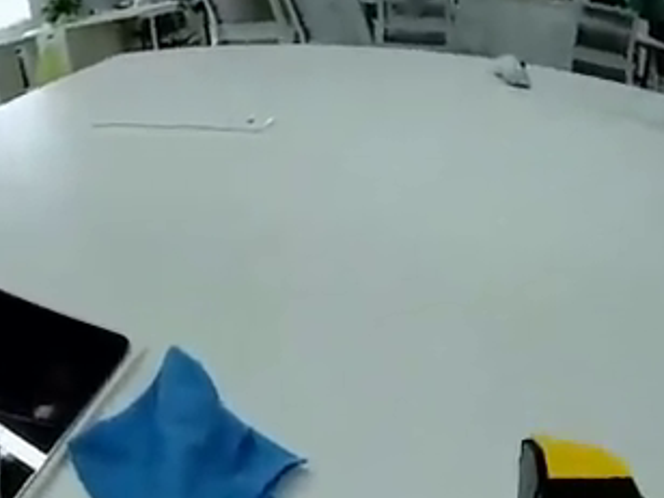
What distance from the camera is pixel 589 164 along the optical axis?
48.9 centimetres

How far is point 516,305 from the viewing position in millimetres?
295

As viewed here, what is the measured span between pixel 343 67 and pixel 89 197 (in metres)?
0.61

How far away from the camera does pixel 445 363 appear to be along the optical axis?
0.25 m

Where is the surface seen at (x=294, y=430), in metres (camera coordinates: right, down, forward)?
(-0.016, 0.091, 0.216)

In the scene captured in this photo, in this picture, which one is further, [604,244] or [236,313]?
[604,244]

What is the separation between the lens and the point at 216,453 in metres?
0.19

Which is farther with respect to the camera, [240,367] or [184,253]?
[184,253]

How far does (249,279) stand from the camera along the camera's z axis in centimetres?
31.8

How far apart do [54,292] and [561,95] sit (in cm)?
84.0

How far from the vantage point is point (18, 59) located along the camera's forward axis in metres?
3.45

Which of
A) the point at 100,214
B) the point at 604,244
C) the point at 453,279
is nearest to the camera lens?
the point at 453,279

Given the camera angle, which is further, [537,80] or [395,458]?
[537,80]

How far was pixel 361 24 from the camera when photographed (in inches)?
67.31

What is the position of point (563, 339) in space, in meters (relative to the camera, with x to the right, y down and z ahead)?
(0.154, 0.058, 0.266)

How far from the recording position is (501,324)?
0.920ft

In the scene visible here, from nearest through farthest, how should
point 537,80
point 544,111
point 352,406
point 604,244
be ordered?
1. point 352,406
2. point 604,244
3. point 544,111
4. point 537,80

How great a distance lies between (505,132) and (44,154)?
2.115ft

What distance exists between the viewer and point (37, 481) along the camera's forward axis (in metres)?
0.17

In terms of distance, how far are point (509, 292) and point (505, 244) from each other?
6.2cm

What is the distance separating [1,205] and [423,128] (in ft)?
1.75

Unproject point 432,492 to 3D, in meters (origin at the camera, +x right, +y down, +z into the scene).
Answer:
(0.052, 0.112, 0.188)

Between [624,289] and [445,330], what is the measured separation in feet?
0.54
